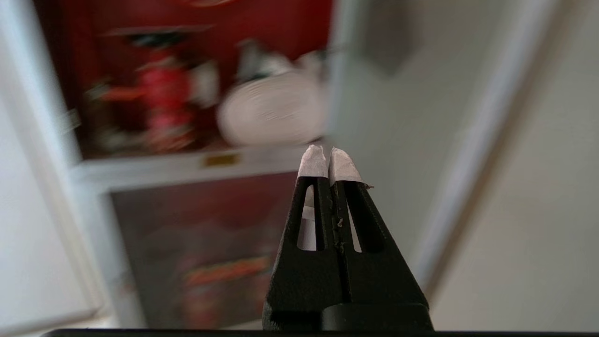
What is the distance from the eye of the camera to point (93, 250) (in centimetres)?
79.5

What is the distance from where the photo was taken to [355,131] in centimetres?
72.7

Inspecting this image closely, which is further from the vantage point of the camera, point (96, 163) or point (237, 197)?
point (237, 197)

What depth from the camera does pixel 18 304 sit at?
3.472 ft

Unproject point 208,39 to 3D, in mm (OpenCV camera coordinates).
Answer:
(-230, -331, 782)

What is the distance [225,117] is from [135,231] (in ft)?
1.282

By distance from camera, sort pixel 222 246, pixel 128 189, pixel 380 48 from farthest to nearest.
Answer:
1. pixel 222 246
2. pixel 128 189
3. pixel 380 48

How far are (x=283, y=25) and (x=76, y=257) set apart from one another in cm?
102.0

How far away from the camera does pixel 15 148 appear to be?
0.814 meters

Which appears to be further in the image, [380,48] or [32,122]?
[32,122]

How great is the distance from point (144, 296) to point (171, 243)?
223 millimetres

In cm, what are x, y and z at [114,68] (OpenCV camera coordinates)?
(-45.2, -24.6, 74.7)

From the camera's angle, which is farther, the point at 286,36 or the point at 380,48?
the point at 286,36

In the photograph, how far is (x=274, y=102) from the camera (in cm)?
79.0

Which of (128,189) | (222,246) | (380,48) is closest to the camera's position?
(380,48)

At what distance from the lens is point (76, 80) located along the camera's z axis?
0.665 meters

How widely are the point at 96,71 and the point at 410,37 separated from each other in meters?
0.679

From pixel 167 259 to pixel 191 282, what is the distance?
0.446 ft

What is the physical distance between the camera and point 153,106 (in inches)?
28.50

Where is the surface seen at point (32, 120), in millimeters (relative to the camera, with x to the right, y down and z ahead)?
(-693, -125, 793)

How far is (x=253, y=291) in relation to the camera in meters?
1.090

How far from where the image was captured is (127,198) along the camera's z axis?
2.477 feet

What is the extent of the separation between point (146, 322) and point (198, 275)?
0.230m
